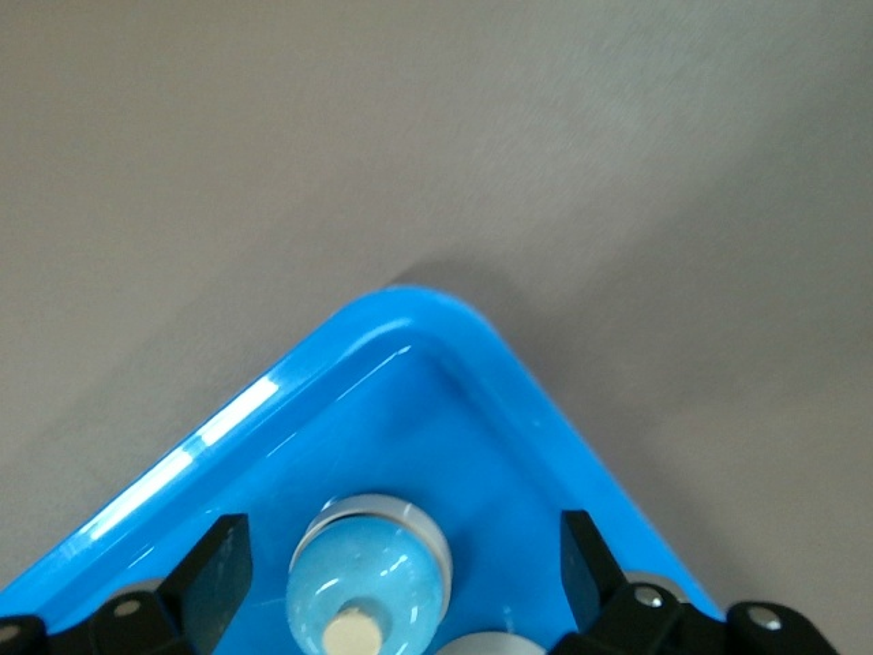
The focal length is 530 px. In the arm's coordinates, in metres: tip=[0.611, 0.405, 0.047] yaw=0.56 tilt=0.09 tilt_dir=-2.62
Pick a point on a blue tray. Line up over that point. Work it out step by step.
Blue tray: at (404, 401)
Going straight down, the gripper lands at: (422, 465)
Gap right in the picture ≈ -0.007 m
Gap up in the picture ≈ 0.027 m
Picture right, in the arm's axes = (cos(yaw), sin(yaw)) = (cos(0.56), sin(0.56)) = (0.847, 0.531)
Picture up, in the arm's axes = (-sin(yaw), cos(yaw)) = (-0.531, 0.847)
Move = gap right · picture right + gap up · picture up = -0.007 · (0.847, 0.531) + 0.027 · (-0.531, 0.847) = (-0.020, 0.019) m
Goal = tip + move = (0.611, 0.405) + (-0.020, 0.019) = (0.591, 0.424) m
Length of the move = √((-0.020)² + 0.019²) = 0.028 m
Already lined up (within 0.02 m)? 0.028 ≥ 0.02, so no
